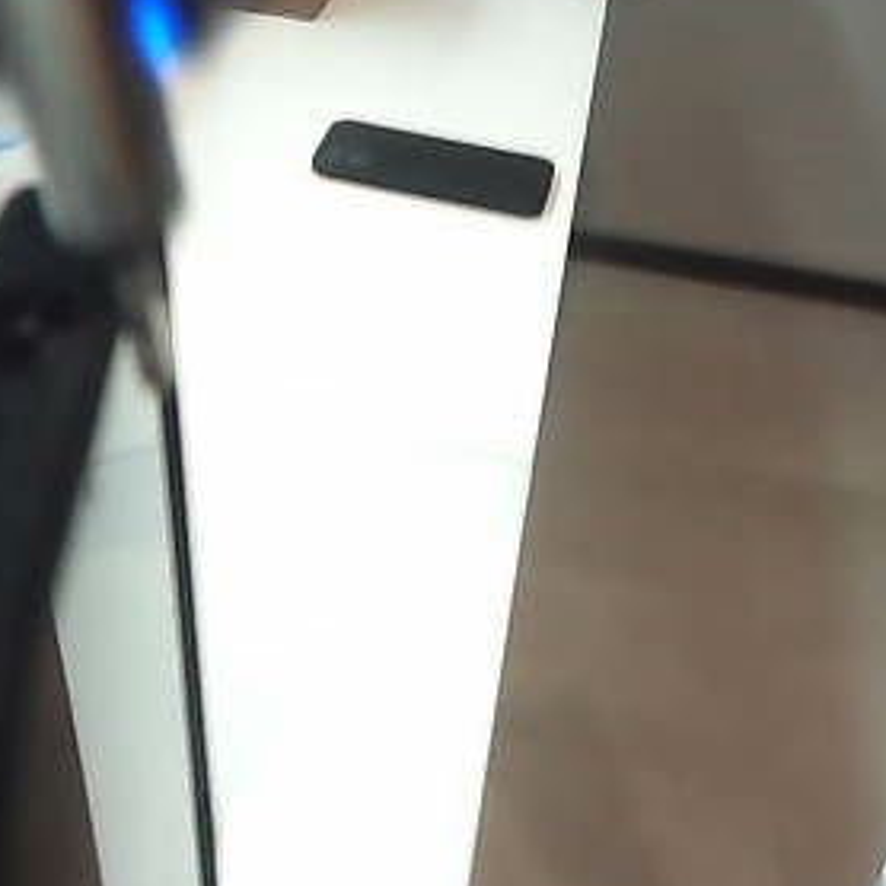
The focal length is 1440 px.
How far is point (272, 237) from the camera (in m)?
0.944
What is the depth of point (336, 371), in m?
0.827
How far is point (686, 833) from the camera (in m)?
1.536
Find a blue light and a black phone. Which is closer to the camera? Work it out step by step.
Blue light: pixel (151, 1), depth ≈ 7.7 cm
Black phone: pixel (364, 154), depth ≈ 103.1 cm
Comparison: 7.7 < 103.1
Closer: blue light
